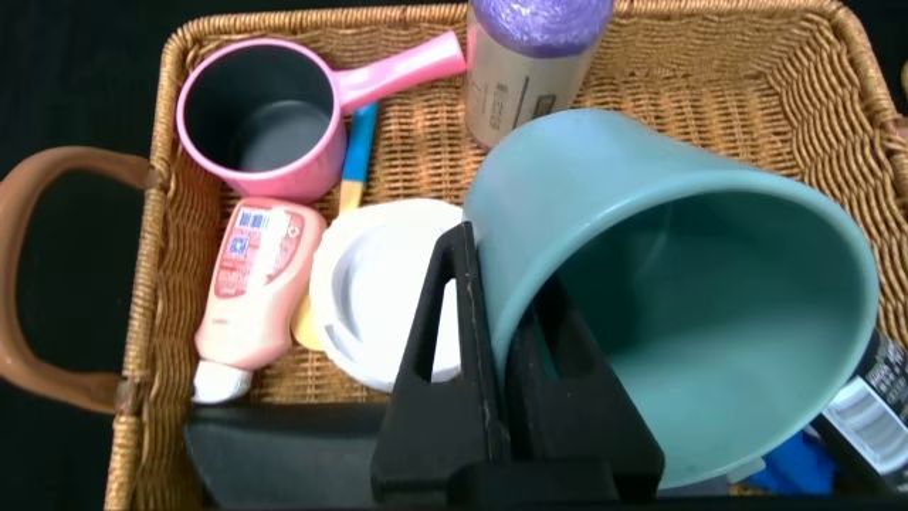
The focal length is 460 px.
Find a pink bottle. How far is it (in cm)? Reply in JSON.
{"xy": [256, 284], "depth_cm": 24.4}
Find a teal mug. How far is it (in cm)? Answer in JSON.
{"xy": [711, 327], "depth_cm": 13.7}
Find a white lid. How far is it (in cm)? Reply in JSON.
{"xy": [378, 290], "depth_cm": 24.5}
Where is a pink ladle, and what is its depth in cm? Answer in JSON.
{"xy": [263, 115], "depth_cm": 29.3}
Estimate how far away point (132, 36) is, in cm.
33.5
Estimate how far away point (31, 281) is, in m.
0.283
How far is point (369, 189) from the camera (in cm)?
29.7
